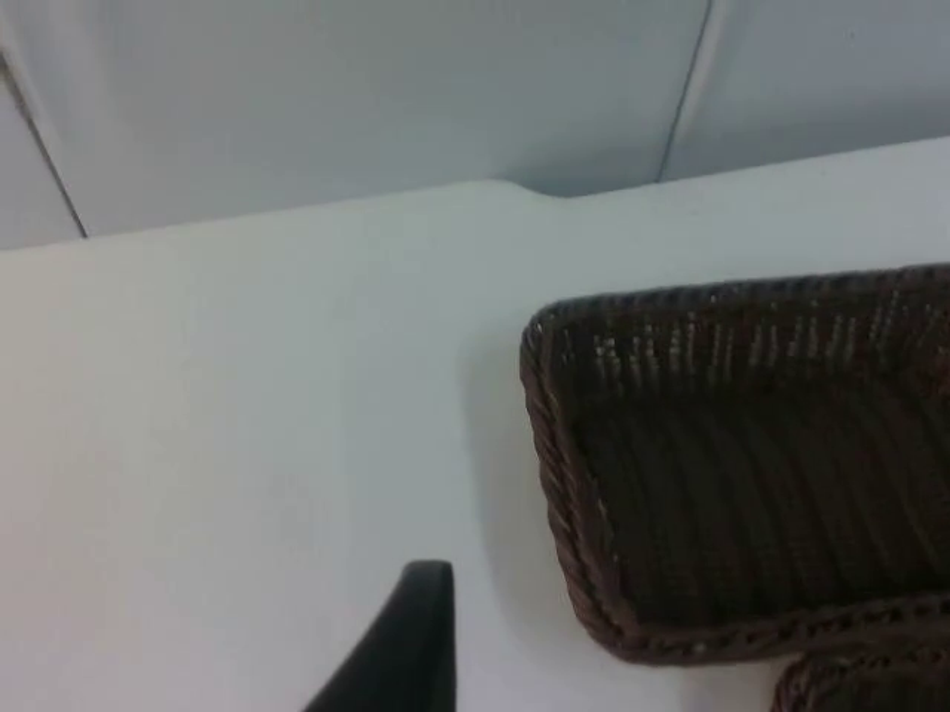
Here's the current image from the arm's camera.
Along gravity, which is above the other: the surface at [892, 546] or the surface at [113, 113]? The surface at [113, 113].
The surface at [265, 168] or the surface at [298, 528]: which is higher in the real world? The surface at [265, 168].
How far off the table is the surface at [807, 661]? 6.1 cm.
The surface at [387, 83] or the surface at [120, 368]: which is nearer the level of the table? The surface at [120, 368].
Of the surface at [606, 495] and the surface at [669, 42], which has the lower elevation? The surface at [606, 495].
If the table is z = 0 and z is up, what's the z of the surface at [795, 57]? 6.4 cm.
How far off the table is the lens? 45.7 cm.
